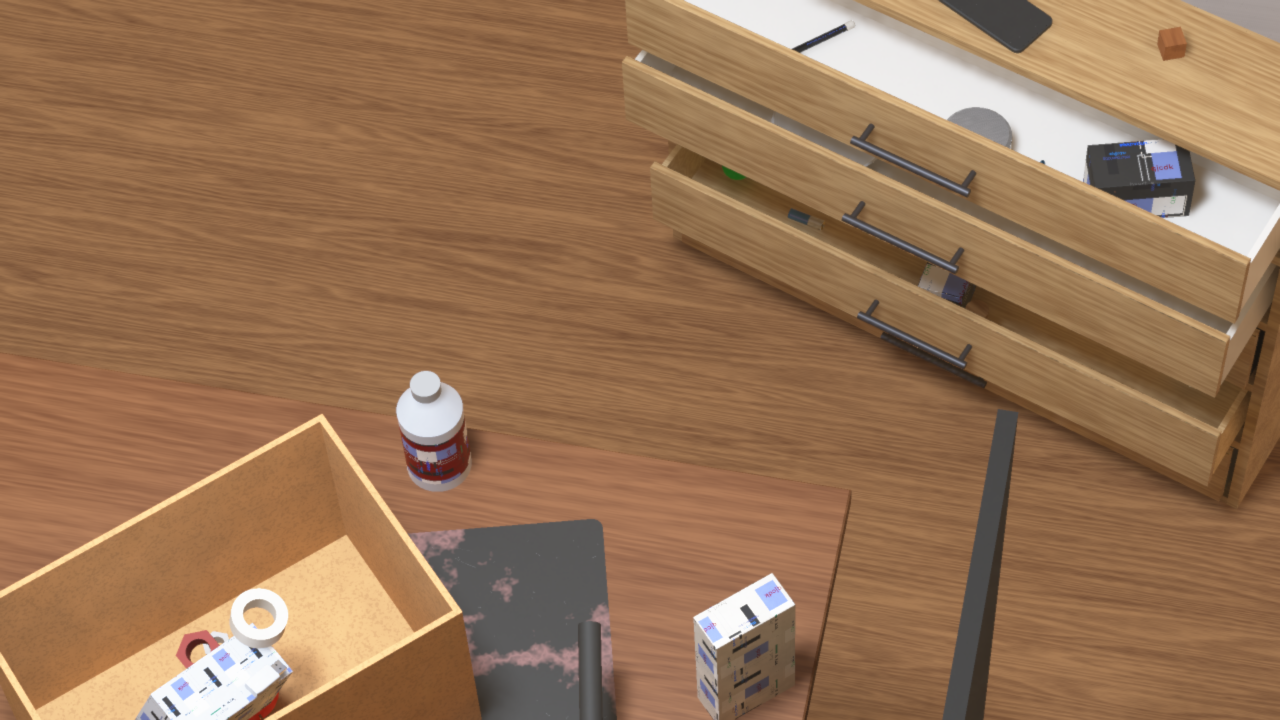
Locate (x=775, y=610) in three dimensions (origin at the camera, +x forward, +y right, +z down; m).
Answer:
(2.969, 0.127, 0.234)

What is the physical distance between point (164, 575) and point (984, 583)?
791 millimetres

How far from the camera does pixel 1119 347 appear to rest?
151.56 inches

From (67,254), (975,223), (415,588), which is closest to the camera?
(415,588)

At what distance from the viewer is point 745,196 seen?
14.268 ft

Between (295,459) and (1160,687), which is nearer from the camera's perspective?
(295,459)

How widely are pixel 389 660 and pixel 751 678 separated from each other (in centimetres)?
36.3

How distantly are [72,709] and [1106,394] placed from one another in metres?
1.50

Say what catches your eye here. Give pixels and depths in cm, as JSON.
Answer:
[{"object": "box", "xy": [745, 649], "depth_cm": 298.6}, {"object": "bottle", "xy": [434, 433], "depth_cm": 315.7}]

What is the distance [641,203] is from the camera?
4.54 metres

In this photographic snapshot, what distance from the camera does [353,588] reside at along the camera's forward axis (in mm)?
3186

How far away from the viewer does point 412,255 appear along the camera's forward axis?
177.52 inches

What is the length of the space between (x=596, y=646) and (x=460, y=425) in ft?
0.98

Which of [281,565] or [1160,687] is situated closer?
[281,565]

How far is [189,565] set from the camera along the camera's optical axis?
309.3 centimetres

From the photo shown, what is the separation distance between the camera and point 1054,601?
4166 mm

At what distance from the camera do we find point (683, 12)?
3853mm

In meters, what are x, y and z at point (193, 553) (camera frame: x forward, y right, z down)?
(3.081, -0.433, 0.188)
